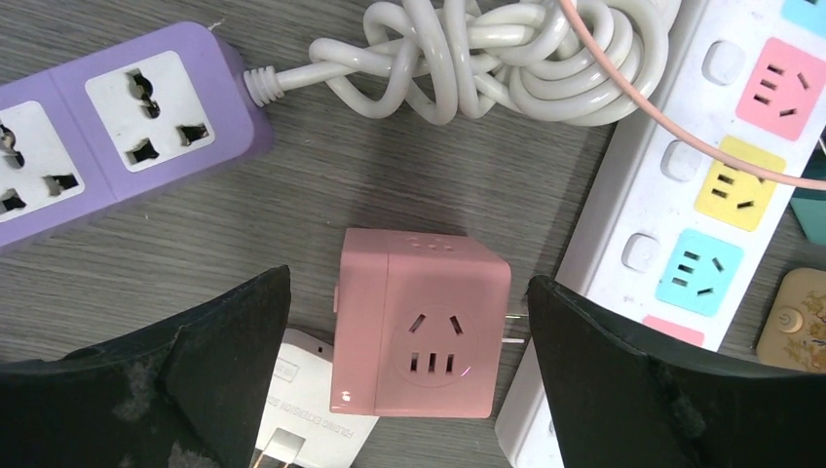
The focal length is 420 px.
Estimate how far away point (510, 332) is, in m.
0.214
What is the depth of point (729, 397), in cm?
5.5
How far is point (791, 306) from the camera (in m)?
0.217
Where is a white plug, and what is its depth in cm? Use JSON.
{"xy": [311, 438], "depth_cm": 19.3}
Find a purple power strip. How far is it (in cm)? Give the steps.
Position in the image: (242, 136)
Opposite edges: (84, 56), (138, 197)
Size in the image = √((138 - 84)² + (197 - 56)²) = 151 px
True size ≈ 5.0 cm
Depth = focal length · true size / size in the image = 420 · 5.0 / 151 = 13.9 cm
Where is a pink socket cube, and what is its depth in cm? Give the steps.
Position in the image: (423, 288)
Opposite edges: (337, 319), (502, 333)
Size in the image = √((502 - 337)² + (333 - 319)²) = 166 px
True size ≈ 5.7 cm
Depth = focal length · true size / size in the image = 420 · 5.7 / 166 = 14.4 cm
